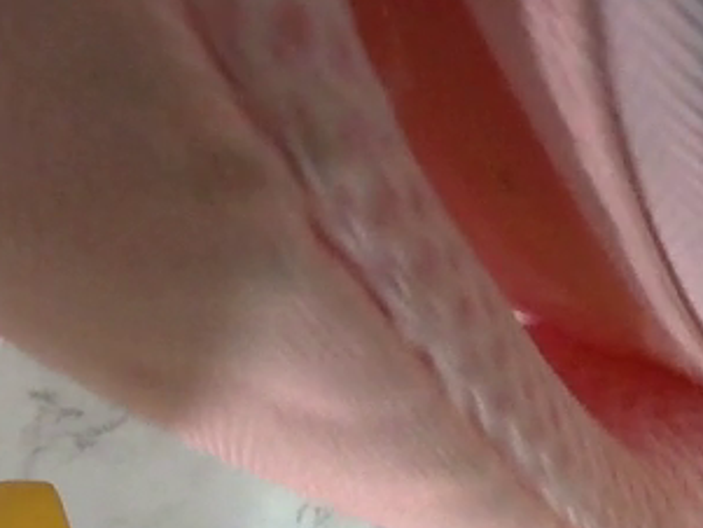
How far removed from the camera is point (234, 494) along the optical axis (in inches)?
8.28

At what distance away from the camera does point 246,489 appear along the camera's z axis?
0.212 m

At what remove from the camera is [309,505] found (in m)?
0.236

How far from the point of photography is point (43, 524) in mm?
95

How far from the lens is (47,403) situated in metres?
0.156

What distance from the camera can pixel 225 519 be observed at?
0.702 ft

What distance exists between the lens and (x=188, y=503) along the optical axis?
0.656 feet
